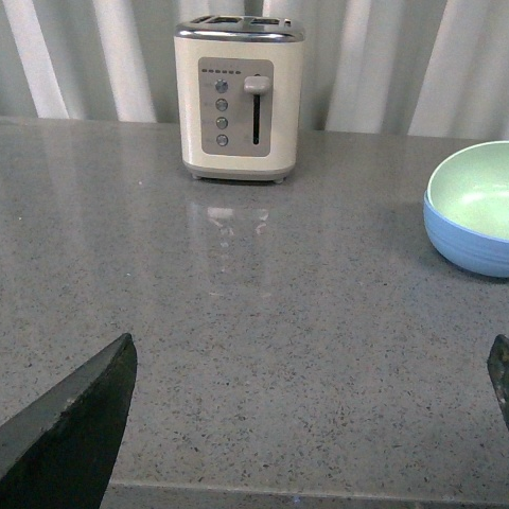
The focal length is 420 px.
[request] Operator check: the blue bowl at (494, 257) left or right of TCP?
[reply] Right.
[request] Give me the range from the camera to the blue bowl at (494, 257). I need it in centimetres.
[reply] ~34.7 cm.
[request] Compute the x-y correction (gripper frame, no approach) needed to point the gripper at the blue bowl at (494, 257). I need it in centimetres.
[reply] 17.7 cm to the right, then 10.1 cm down.
